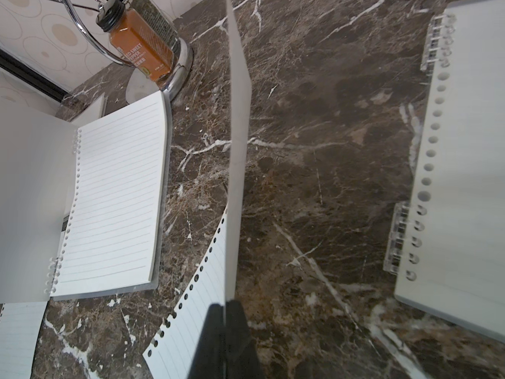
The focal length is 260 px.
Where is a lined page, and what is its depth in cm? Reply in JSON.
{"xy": [110, 236], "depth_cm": 34.1}
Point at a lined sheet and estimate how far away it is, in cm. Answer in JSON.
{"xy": [169, 357], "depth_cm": 23.1}
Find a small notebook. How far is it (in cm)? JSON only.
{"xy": [496, 252], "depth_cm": 14.1}
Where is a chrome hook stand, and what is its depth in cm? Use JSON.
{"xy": [169, 92], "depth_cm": 39.4}
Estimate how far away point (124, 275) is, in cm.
30.3
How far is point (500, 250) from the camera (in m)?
0.141
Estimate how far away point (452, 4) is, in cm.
20.0
